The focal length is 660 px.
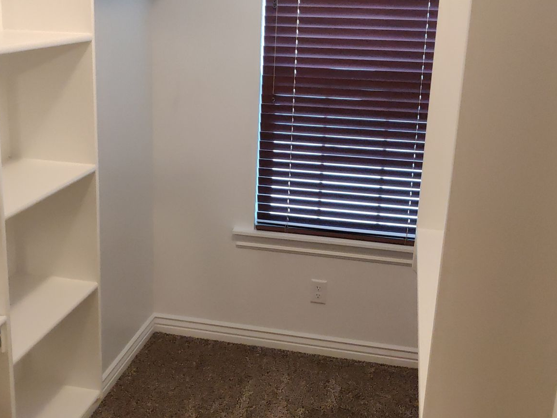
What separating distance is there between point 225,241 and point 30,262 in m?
1.29

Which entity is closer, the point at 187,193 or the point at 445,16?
the point at 445,16

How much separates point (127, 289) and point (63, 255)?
1016 mm

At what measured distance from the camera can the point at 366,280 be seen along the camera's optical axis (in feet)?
10.1

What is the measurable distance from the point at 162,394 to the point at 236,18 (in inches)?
64.6

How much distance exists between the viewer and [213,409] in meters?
2.70

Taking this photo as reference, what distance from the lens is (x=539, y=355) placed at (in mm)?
1176

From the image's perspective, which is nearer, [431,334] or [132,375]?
[431,334]

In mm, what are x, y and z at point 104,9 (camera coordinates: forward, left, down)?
(2401, 650, -748)

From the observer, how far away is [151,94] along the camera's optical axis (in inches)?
117

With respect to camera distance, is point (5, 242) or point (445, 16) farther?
point (445, 16)

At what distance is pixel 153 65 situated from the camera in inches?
116

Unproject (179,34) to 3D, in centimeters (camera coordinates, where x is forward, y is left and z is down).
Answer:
(289, 44, -78)

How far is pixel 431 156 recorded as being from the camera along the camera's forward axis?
92.5 inches

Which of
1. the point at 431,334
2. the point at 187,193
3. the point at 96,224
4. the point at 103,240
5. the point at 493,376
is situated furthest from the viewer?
the point at 187,193

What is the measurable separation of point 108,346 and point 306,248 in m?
0.99

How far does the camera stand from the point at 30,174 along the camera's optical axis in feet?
5.71

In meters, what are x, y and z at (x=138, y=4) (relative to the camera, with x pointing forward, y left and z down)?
(2.72, 0.59, -0.86)

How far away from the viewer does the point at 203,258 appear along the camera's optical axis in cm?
318

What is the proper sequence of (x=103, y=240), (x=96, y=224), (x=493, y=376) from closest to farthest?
(x=493, y=376) → (x=96, y=224) → (x=103, y=240)

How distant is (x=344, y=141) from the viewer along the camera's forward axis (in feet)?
9.58

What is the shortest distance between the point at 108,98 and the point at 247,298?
122 centimetres

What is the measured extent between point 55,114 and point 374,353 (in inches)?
77.7
